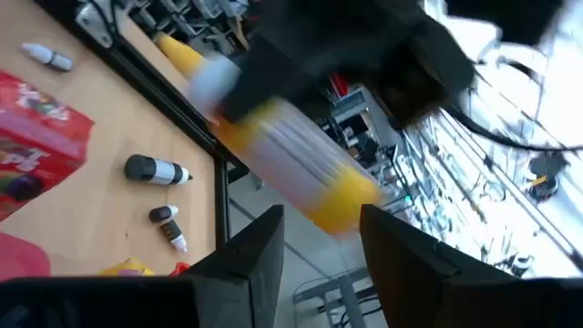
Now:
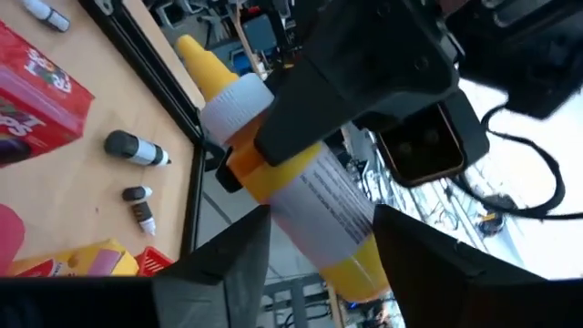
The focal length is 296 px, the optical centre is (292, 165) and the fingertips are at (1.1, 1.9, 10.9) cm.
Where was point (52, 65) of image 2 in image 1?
[46, 97]
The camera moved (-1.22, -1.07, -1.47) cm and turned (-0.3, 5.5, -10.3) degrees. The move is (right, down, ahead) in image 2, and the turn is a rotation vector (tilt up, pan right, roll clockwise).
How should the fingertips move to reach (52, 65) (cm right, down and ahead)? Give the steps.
Same point in image 1: (46, 97)
Lens distortion: small
With the camera's turn undone = (46, 97) rotated by (0.3, -5.5, 10.3) degrees = (12, 40)
Shift in x = 12 - 52 = -40 px
Pixels from centre = 12 - 292 = -280 px
Depth = (focal length · move right - pixels from centre · move ahead) / shift = (296 · (-1.22) - (-280) · (-1.47)) / (-40) = (-361.12 - 411.6) / (-40) = -772.72 / (-40) = 19.3 cm
Right of the camera ≈ -15.9 cm
Down from the camera ≈ -6.7 cm
From the fingertips = (right, down, depth) - fingertips = (-15.9, -6.7, 19.3) - (1.1, 1.9, 10.9) = (-17.0, -8.6, 8.4) cm
Between the fingers? no
